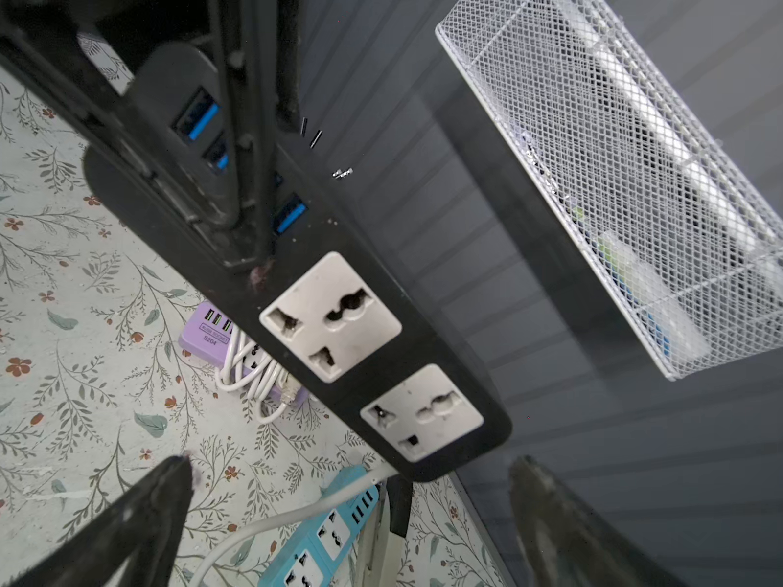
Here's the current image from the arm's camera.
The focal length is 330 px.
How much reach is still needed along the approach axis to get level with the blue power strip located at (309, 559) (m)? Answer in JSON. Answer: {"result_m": 0.124}
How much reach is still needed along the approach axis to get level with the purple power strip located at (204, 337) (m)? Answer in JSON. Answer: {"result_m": 0.234}
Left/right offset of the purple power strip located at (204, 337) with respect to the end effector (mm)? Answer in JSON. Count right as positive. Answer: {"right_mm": -166}
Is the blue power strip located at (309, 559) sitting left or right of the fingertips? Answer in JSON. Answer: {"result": "left"}
